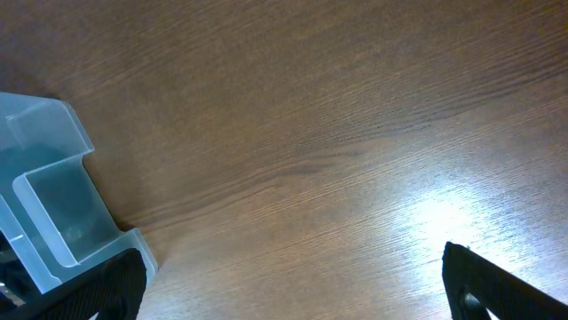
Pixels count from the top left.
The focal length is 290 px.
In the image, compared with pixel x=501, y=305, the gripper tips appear higher.
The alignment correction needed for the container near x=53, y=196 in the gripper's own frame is 223 mm to the left and 77 mm down.
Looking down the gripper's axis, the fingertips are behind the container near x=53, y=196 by 164 mm.
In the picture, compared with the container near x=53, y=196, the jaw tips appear lower.
